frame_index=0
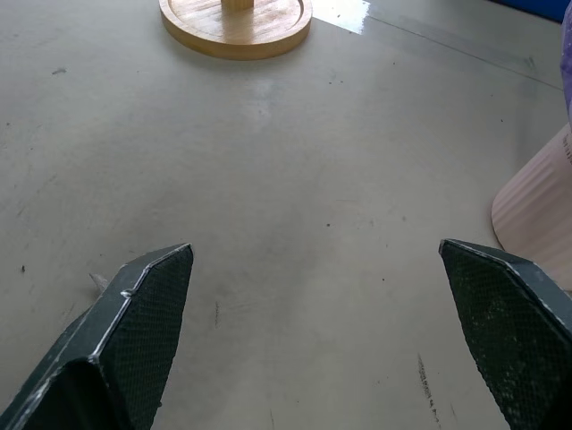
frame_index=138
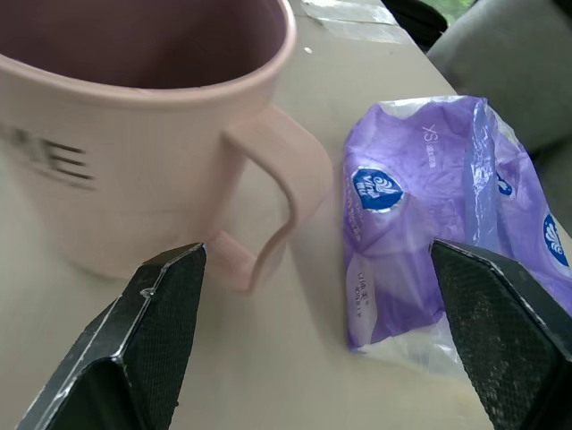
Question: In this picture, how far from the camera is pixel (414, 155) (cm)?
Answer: 16.3 centimeters from the camera.

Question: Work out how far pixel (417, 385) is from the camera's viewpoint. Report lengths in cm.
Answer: It's 14.2 centimeters away.

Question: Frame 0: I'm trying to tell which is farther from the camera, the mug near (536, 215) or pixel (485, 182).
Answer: Pixel (485, 182).

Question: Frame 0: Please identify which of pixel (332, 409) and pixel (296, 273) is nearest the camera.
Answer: Pixel (332, 409) sits closer.

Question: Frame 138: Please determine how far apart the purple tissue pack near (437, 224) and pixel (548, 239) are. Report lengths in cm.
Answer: That's roughly 5.4 centimeters.

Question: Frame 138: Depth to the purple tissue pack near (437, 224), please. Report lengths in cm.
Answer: 13.2 centimeters from the camera.

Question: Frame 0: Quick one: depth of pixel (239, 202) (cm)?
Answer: The depth is 18.8 centimeters.

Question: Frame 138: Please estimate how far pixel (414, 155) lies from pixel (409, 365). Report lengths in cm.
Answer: roughly 9.2 centimeters

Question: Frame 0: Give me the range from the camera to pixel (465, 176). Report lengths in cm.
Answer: Around 20.9 centimeters.

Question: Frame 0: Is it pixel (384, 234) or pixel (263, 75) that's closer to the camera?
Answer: That would be pixel (384, 234).

